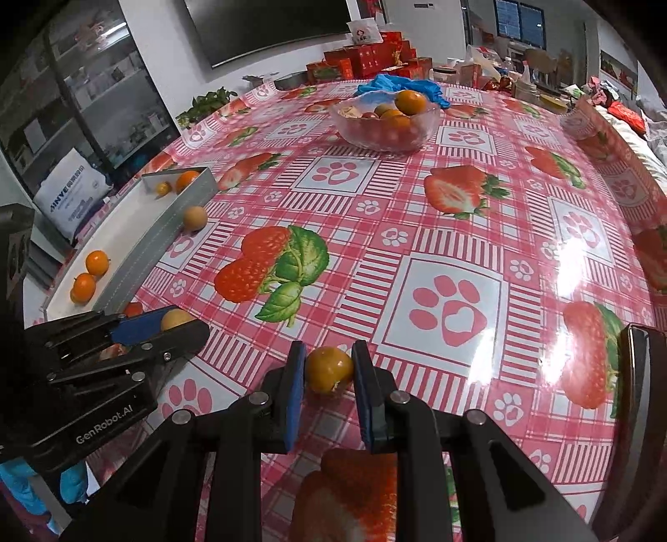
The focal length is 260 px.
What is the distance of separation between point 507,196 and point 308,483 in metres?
0.263

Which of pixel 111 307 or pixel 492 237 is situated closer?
pixel 492 237

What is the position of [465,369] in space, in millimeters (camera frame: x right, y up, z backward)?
(74, -45, -117)

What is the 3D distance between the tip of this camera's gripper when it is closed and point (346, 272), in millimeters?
63

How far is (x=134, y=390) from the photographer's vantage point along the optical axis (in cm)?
7.5

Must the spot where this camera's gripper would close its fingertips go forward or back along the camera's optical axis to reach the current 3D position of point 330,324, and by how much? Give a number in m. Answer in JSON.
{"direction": "forward", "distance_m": 0.023}

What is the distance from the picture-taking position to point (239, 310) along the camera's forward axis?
6.78 inches

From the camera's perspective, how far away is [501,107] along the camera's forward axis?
0.306 m

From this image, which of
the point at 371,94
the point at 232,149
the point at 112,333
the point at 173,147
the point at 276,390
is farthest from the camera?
the point at 173,147

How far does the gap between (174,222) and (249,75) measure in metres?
2.087

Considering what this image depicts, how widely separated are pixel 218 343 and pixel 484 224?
215 millimetres

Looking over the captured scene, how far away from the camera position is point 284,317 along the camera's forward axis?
0.529ft

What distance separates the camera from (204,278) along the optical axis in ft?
0.652

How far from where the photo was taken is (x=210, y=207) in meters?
0.264

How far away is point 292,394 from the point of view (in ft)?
0.282

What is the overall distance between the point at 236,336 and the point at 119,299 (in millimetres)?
153

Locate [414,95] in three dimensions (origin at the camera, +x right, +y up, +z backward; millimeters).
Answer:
(104, 223, -228)

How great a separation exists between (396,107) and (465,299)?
27.3 cm

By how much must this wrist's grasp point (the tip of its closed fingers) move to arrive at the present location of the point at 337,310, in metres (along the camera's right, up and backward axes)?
(0.005, 0.021, -0.027)

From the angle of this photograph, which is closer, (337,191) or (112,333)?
(112,333)

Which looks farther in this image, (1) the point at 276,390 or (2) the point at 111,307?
(2) the point at 111,307

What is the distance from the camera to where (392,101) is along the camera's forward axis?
271 millimetres

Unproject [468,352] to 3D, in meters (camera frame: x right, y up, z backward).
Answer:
(0.077, -0.037, -0.122)

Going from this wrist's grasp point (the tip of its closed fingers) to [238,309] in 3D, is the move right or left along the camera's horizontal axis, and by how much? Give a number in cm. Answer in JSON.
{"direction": "left", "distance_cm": 6.4}

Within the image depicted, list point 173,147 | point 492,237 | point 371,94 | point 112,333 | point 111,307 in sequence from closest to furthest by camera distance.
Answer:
point 112,333
point 492,237
point 111,307
point 371,94
point 173,147

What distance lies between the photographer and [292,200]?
23.2 centimetres

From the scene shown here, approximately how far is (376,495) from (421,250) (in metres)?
0.152
